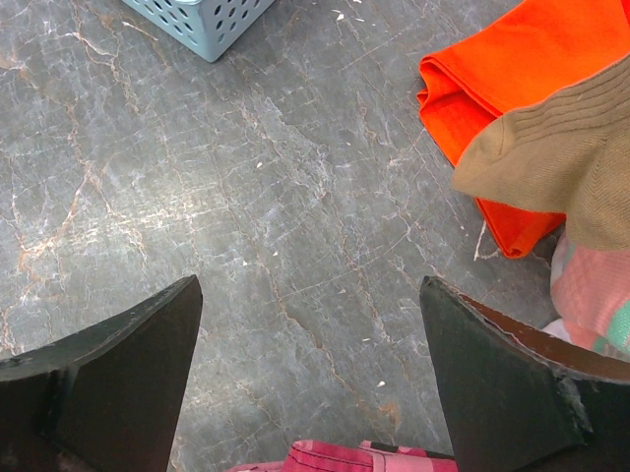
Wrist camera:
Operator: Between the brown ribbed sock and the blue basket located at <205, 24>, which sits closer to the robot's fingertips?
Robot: The brown ribbed sock
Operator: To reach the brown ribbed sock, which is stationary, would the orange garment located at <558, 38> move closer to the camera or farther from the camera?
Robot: Closer
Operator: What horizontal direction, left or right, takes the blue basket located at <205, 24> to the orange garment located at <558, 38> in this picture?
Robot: Right
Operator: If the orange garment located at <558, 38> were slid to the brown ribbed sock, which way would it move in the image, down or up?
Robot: Down
